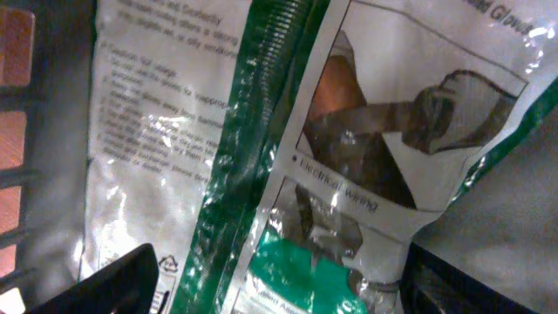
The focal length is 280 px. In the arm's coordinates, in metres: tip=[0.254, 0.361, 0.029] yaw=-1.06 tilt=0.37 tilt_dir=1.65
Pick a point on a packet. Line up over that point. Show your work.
Packet: at (302, 119)
Spot straight below the gripper: (276, 258)
Gap right in the image ≈ 0.007 m
Gap up in the image ≈ 0.047 m
Image right, in the arm's axes = (cos(yaw), sin(yaw)) = (cos(-1.06), sin(-1.06)) = (0.489, -0.872)
Image up, in the arm's axes = (-sin(yaw), cos(yaw)) = (0.872, 0.489)
Move = gap right * image right + gap up * image up = 0.007 * (0.489, -0.872) + 0.047 * (0.872, 0.489) = (0.044, 0.017) m
Goal = tip + move = (0.254, 0.361) + (0.044, 0.017) = (0.298, 0.378) m
Distance to move = sqrt(0.044^2 + 0.017^2) = 0.047 m
Lined up to begin with (within 0.02 m)? 0.047 >= 0.02, so no
